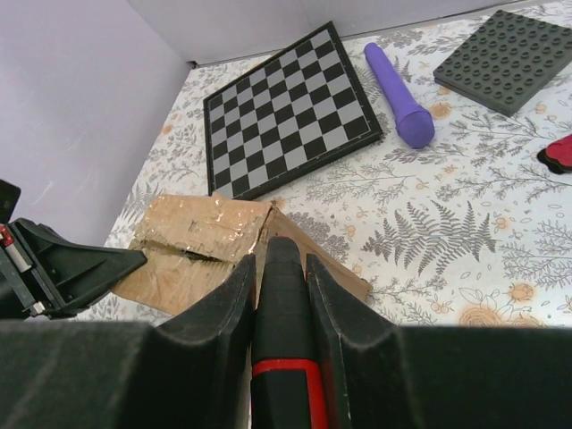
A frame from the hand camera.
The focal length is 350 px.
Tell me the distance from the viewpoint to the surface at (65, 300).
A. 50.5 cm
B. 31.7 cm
B. 31.7 cm
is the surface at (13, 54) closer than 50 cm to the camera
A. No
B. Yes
A. No
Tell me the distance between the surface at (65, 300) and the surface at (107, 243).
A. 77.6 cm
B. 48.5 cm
B. 48.5 cm
